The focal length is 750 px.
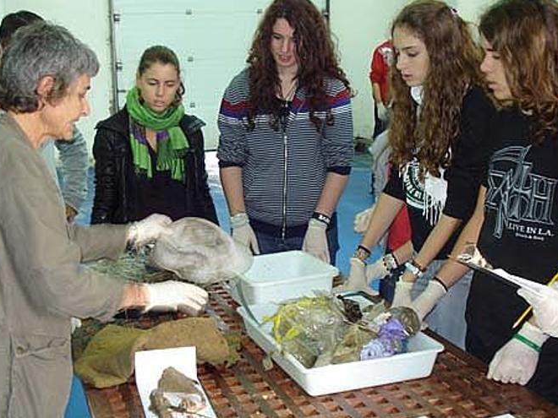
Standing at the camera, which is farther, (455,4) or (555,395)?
(455,4)

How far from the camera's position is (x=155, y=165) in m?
2.46

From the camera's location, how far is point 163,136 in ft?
8.12

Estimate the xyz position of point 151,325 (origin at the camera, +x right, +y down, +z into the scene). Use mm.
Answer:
(-292, 268, 1732)

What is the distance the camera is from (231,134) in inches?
94.2

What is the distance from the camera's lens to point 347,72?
25.8 ft

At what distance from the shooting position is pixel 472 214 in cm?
188

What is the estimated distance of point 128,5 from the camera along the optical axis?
23.0 feet

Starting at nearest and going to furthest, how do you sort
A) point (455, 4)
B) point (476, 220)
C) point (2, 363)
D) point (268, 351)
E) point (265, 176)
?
1. point (2, 363)
2. point (268, 351)
3. point (476, 220)
4. point (265, 176)
5. point (455, 4)

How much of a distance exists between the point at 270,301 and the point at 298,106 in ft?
2.64

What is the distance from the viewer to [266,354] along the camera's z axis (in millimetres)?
1546

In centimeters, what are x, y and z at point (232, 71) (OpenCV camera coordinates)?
(-47, -137, 748)

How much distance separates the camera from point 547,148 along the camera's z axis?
4.94ft

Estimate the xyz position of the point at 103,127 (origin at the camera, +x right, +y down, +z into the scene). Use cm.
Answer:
(-57, -27, 245)

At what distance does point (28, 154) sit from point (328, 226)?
1.36 meters

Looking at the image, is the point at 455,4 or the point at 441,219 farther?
the point at 455,4

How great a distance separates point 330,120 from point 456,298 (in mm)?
729

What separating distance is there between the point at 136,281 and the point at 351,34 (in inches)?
249

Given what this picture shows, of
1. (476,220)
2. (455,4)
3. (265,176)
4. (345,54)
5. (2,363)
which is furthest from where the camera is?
(345,54)

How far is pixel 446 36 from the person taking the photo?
1865 millimetres

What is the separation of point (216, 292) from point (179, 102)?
2.68 ft

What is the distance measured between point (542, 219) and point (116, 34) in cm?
608
